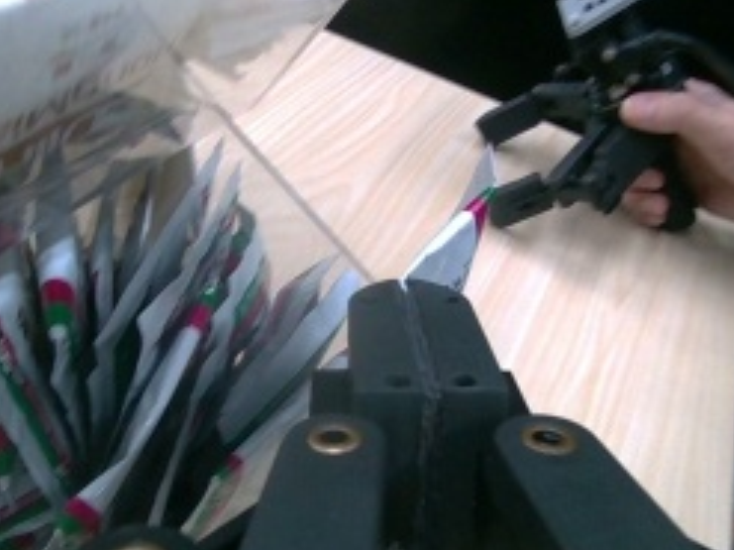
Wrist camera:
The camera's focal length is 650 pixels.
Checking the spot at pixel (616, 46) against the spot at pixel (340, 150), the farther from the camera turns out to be the spot at pixel (340, 150).
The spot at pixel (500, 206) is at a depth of 37.3 cm.
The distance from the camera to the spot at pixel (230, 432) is 15.5 cm.
